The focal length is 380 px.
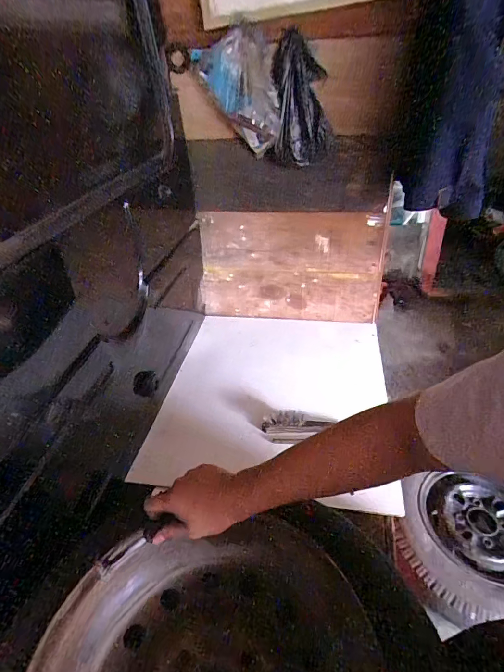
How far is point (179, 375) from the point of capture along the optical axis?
1.082 metres

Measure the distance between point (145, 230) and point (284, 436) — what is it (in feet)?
2.344

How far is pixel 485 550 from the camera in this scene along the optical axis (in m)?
0.972

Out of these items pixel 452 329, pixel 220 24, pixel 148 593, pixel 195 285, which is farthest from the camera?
pixel 452 329

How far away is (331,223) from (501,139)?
1.286ft

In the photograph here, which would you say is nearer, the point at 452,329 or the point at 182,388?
the point at 182,388

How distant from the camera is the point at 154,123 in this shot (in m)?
0.917

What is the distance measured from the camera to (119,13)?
2.281ft

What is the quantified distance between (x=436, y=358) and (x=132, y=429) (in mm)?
1580

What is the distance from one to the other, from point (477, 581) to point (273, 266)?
959 millimetres

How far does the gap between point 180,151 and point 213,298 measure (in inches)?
16.97

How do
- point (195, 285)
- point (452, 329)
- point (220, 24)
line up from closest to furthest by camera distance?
1. point (220, 24)
2. point (195, 285)
3. point (452, 329)

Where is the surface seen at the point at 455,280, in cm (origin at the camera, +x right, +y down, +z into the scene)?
(112.1, -30.4, 208.4)

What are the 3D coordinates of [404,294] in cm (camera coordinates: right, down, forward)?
(89.1, -24.1, 221.1)

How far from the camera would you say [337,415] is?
3.842ft

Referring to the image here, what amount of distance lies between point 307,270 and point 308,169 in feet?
0.901

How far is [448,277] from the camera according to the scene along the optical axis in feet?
6.777

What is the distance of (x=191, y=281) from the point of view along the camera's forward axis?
119.7 centimetres

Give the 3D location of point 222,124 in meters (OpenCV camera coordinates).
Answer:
(-0.073, -0.532, 0.948)

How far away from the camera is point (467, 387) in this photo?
33.8 cm

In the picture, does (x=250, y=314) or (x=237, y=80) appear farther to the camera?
(x=250, y=314)

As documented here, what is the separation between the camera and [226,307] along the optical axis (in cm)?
123.5

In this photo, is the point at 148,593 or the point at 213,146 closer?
the point at 148,593
